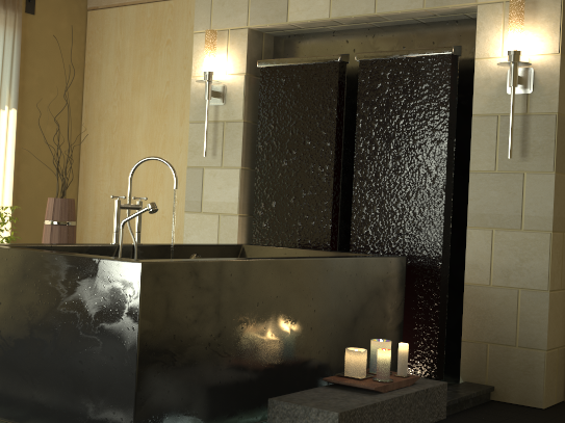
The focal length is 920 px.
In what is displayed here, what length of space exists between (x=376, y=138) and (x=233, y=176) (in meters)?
1.05

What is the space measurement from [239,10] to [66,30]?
5.87 feet

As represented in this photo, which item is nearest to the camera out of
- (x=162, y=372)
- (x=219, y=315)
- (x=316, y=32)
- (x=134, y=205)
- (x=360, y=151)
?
(x=162, y=372)

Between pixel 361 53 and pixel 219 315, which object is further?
pixel 361 53

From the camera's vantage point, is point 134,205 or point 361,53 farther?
point 361,53

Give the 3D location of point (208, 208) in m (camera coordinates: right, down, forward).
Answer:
(-0.50, -0.02, 6.17)

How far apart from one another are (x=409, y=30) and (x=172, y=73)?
6.33ft

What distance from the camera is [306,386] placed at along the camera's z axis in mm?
4279

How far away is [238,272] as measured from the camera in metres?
3.80

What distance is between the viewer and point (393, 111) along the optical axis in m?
5.46

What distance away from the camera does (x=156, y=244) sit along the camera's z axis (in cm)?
483

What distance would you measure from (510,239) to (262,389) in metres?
1.78

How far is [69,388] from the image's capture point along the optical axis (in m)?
3.50

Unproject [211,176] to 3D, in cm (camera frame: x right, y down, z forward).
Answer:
(-48, -24, 617)

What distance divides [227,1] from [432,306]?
2.43m

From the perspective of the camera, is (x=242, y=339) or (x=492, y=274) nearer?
(x=242, y=339)

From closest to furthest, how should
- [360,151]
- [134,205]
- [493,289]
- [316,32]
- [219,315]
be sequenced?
[219,315]
[134,205]
[493,289]
[360,151]
[316,32]

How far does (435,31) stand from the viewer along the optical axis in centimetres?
564

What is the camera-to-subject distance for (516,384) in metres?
5.00

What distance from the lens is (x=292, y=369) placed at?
418cm

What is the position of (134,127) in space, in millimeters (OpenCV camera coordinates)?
(-1134, -647, 7012)

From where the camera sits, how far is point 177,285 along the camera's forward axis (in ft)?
11.4

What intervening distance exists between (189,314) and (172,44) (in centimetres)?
370
